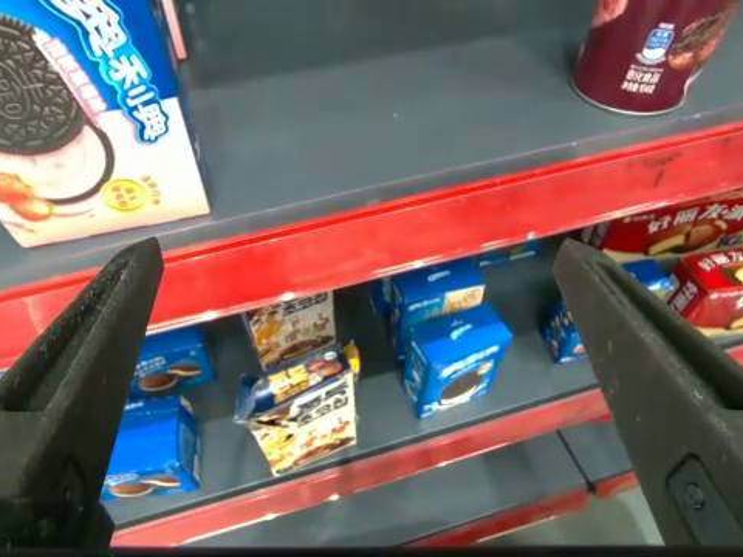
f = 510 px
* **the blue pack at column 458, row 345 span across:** 0.123 meters
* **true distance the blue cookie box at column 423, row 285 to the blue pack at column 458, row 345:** 0.079 meters
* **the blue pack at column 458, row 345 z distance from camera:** 0.514 meters
